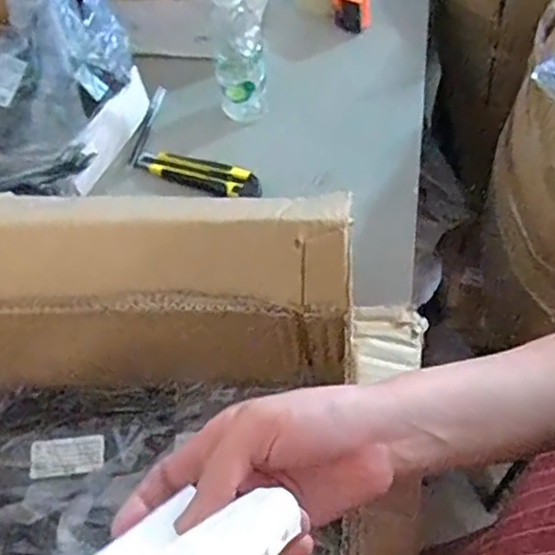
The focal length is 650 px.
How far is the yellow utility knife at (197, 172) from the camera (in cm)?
74.2
